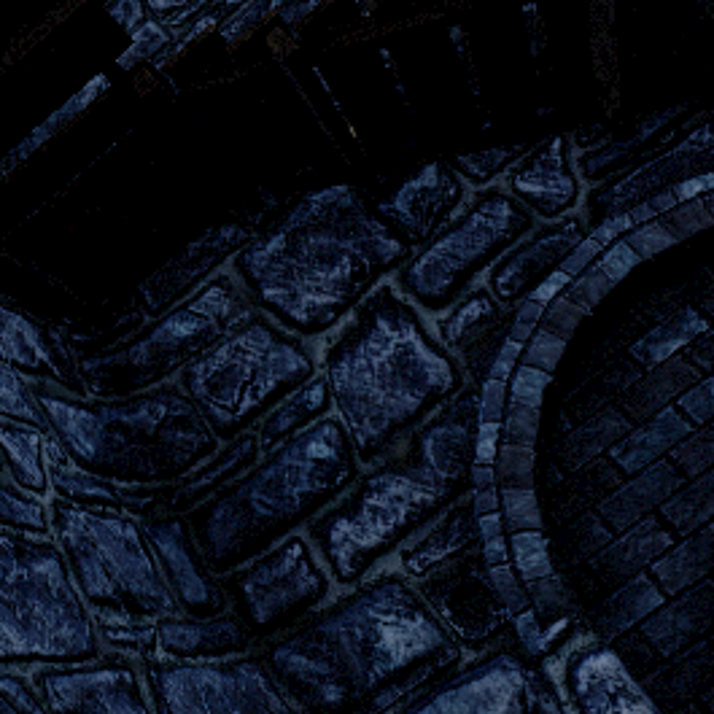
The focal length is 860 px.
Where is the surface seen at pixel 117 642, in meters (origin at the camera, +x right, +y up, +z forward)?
(-1.08, -1.23, 3.91)

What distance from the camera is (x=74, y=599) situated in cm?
378

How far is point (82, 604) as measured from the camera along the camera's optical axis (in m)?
3.82

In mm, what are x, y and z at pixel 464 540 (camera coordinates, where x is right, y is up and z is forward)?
(507, -928, 5055)

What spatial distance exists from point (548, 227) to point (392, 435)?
152 centimetres

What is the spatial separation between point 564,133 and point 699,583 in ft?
8.37

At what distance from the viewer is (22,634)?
10.8 ft

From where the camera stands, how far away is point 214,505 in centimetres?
541

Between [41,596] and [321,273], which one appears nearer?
[41,596]

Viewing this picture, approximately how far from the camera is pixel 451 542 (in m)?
5.07

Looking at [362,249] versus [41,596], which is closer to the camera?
[41,596]

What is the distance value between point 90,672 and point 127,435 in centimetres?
207

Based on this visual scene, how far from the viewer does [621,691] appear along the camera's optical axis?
4565 mm

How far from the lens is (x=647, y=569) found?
5288mm

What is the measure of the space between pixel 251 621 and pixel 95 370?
1.84 m

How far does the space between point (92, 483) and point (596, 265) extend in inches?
119

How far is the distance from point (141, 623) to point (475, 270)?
2.74m

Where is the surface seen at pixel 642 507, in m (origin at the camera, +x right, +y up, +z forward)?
(1.48, -0.76, 5.36)

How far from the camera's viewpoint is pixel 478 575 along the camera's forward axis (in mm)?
4998

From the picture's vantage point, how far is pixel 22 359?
15.9 feet
